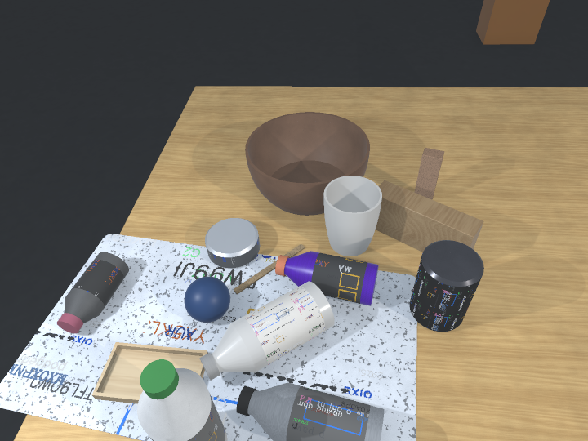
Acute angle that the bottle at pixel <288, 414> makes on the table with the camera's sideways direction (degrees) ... 17 deg
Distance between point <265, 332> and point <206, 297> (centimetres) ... 10 centimeters
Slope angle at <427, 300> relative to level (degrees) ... 90 deg
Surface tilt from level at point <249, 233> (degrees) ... 0 deg
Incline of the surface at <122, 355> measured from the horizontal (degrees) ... 0 deg
